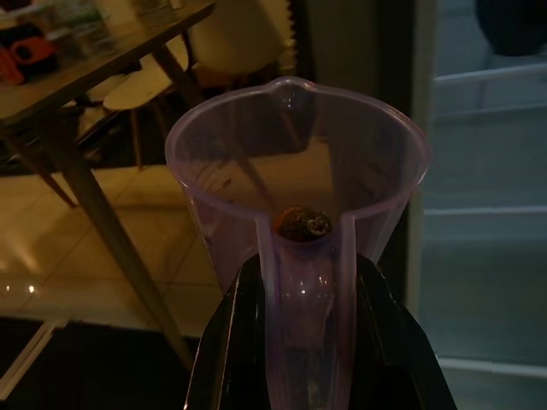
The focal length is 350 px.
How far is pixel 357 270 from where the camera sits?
0.267ft

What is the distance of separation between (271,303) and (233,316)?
0.039ft

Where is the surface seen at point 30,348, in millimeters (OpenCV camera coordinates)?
(-796, 479, 1138)

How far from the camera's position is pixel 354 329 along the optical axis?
81 millimetres

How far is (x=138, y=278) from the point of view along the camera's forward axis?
0.793 m

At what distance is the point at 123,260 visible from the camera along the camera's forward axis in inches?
30.16

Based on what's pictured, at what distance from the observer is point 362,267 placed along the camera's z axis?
82 mm

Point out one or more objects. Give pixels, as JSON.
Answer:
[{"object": "jug", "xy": [299, 187]}]

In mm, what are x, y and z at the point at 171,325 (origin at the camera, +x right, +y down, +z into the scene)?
(-255, 311, 870)

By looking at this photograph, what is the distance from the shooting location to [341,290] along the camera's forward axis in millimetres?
83

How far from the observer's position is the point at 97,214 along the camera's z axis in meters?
0.708

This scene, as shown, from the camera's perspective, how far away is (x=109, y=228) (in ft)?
2.395

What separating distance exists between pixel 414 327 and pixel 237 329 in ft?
0.121
